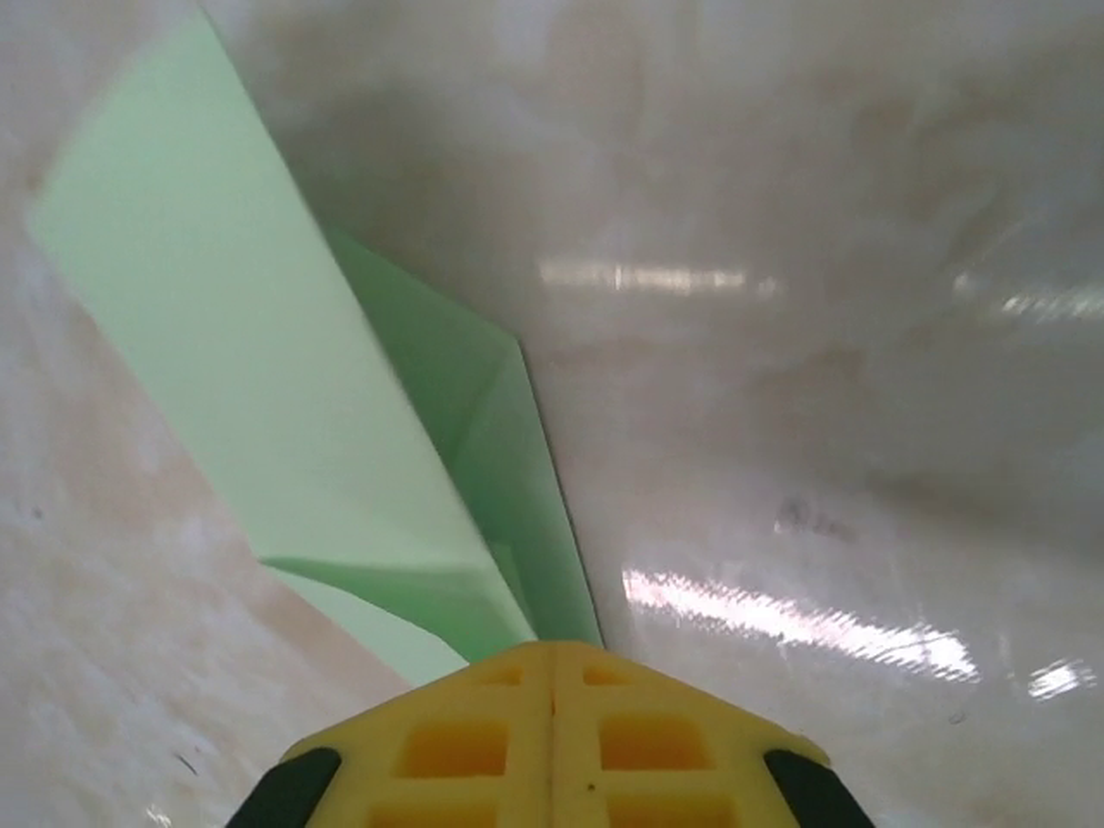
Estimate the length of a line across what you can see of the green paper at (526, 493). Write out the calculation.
Real span ≈ 8.5 cm
Edge pixels: (417, 282), (599, 634)
Span in pixels = √((599 - 417)² + (634 - 282)²) = 396 px
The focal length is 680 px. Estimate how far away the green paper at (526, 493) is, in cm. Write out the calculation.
Depth = focal length × real span / span in pixels = 680 × 8.5 / 396 = 14.6 cm
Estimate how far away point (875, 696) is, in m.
0.126
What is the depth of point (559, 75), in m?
0.124
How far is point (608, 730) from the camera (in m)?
0.070
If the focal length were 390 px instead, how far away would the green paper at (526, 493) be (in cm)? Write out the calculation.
Depth = focal length × real span / span in pixels = 390 × 8.5 / 396 = 8.4 cm
